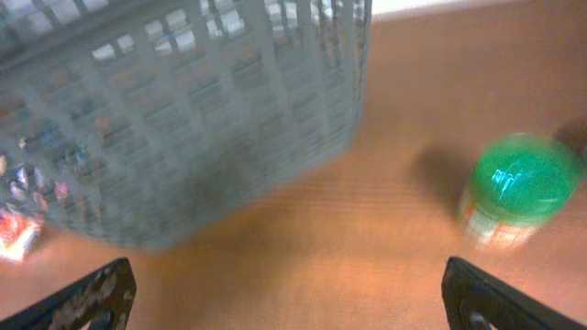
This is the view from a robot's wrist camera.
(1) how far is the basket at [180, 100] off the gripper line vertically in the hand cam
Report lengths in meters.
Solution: Up 0.024 meters.
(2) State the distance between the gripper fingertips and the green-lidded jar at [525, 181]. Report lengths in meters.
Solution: Approx. 0.233 meters.
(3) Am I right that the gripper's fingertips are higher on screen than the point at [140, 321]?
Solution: Yes.
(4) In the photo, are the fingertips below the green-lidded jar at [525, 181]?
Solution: Yes.
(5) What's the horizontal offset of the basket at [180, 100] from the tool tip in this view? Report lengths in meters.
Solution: Left 0.081 meters.
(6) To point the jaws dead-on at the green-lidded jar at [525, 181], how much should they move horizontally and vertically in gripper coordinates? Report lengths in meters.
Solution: Right 0.185 meters; down 0.039 meters.
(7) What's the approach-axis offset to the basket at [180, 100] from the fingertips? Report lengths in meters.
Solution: Approx. 0.142 meters.
